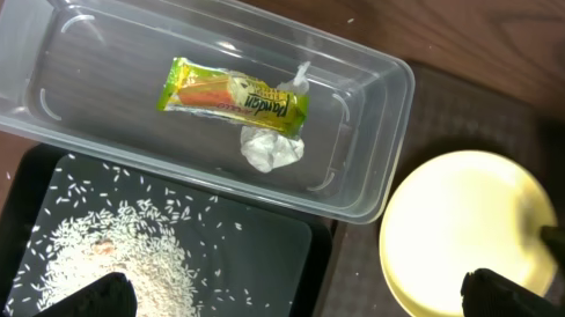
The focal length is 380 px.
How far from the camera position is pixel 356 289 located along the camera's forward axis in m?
0.381

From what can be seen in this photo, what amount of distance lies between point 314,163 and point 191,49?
16.5 centimetres

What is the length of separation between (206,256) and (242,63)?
192 millimetres

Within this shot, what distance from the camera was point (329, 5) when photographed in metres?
0.395

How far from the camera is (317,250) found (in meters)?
0.378

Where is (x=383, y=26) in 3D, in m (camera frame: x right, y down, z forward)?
(0.110, -0.143, 0.402)

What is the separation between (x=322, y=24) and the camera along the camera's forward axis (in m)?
0.392

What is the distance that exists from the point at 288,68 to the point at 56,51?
21.7cm

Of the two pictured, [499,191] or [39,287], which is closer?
[39,287]

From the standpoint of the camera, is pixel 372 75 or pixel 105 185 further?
pixel 105 185

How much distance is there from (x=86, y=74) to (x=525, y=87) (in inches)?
18.51

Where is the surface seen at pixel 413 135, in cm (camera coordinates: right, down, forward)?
(14.2, -2.4, 39.9)

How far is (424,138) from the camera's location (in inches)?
15.77

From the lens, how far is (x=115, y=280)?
89 millimetres

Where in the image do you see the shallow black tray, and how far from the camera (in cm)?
[271, 240], 37.4 cm

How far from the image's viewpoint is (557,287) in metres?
0.415

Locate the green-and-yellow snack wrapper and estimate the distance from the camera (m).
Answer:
(233, 101), 0.336 m

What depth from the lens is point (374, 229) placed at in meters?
0.387

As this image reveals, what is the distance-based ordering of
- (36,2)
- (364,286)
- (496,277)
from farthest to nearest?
(364,286) → (36,2) → (496,277)

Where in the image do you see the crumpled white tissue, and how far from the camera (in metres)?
(272, 149), 0.344 metres
